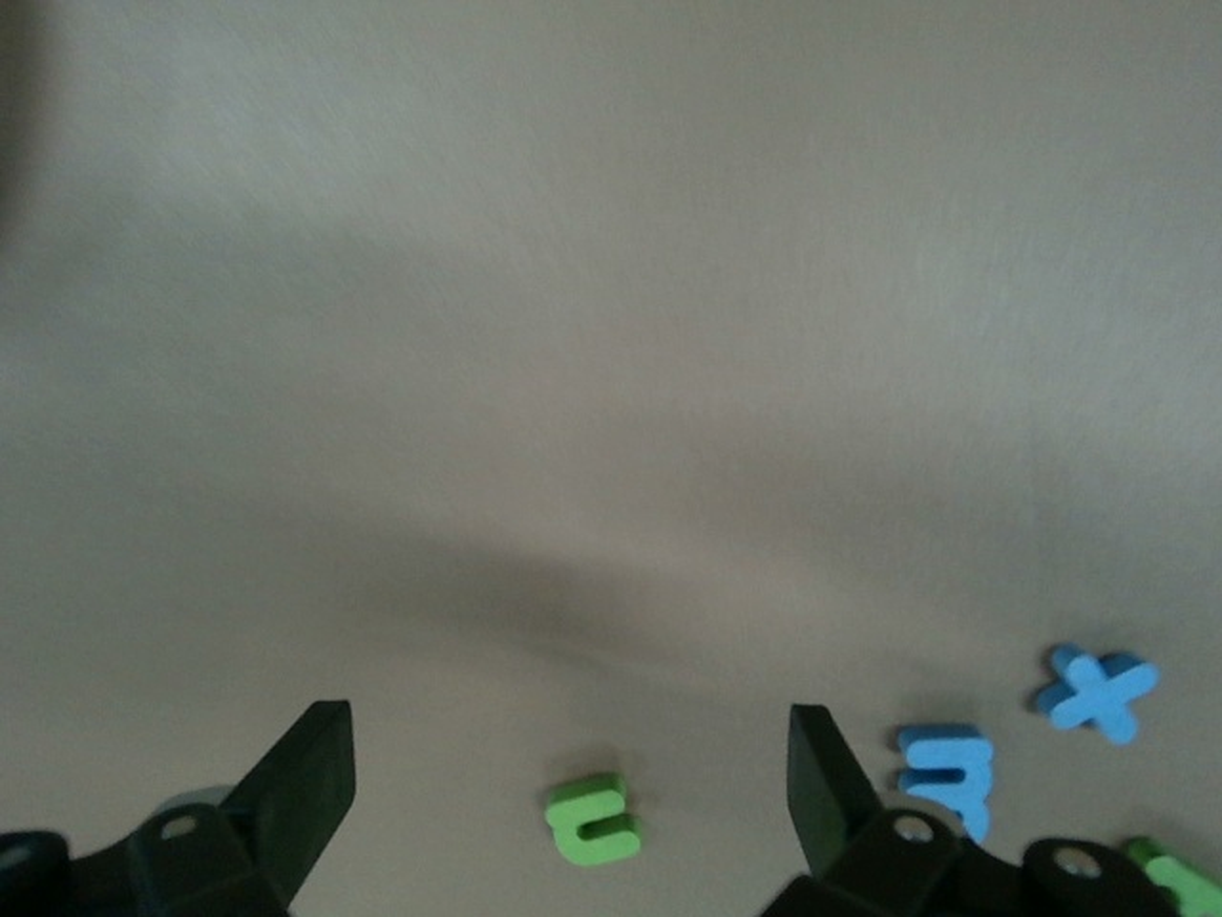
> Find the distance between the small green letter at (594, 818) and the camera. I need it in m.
Close to 0.215 m.
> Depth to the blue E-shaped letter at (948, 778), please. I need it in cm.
The depth is 21.0 cm.
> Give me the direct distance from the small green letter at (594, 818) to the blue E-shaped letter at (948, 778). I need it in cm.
It comes to 10.2 cm.
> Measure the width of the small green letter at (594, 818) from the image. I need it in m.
Maybe 0.024 m.
